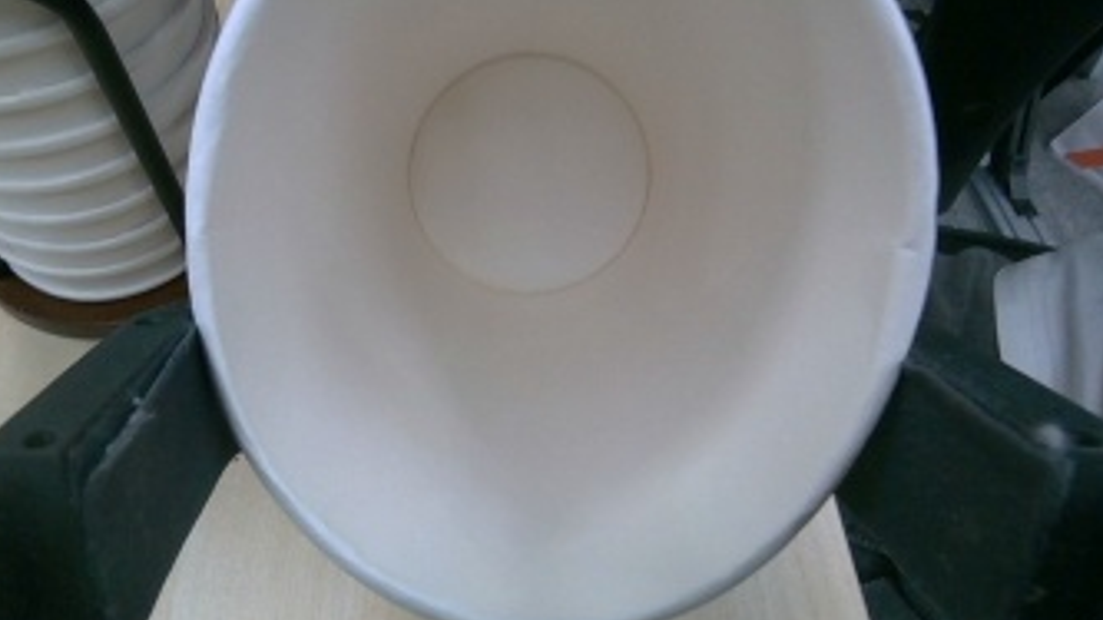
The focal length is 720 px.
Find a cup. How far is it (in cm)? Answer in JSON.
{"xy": [558, 256], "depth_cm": 14.5}
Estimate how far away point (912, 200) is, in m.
0.07
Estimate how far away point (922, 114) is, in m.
0.07
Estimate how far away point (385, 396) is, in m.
0.10
